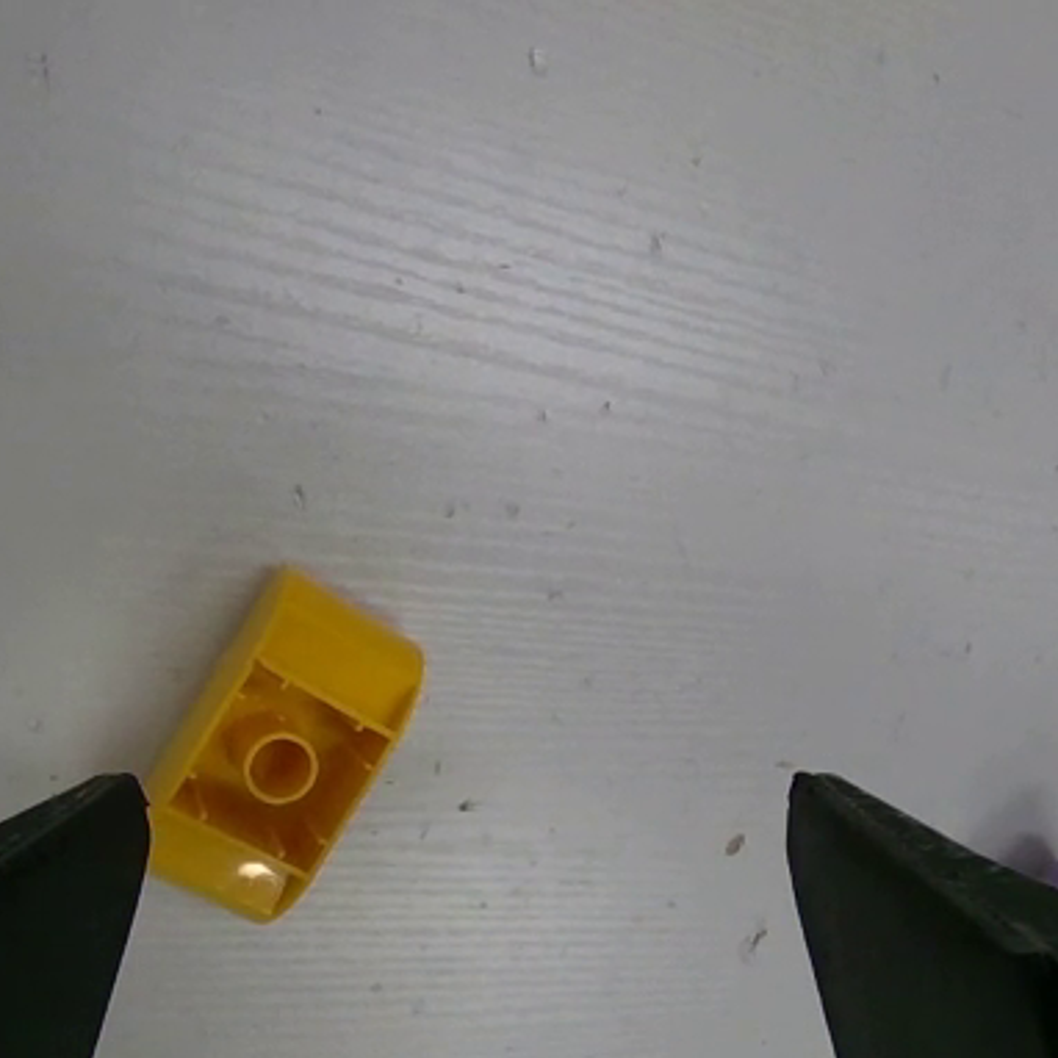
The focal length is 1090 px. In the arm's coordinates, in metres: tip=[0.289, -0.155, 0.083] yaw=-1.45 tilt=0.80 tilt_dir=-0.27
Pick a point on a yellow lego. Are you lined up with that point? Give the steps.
Yellow lego: at (261, 776)
Where the gripper would land if it went straight down: (364, 726)
Error right in the picture: about -0.018 m
Error up in the picture: about -0.009 m
Picture right, in the arm's axes = (cos(yaw), sin(yaw)) = (cos(-1.45), sin(-1.45)) = (0.121, -0.993)
Picture up, in the arm's axes = (-sin(yaw), cos(yaw)) = (0.993, 0.121)
Move = error right * picture right + error up * picture up = -0.018 * (0.121, -0.993) + (-0.009) * (0.993, 0.121) = (-0.011, 0.017) m
Goal = tip + move = (0.289, -0.155) + (-0.011, 0.017) = (0.278, -0.138) m
Length of the move = sqrt((-0.011)^2 + 0.017^2) = 0.02025 m
Lined up (within 0.02 m)? 0.02025 >= 0.02, so no
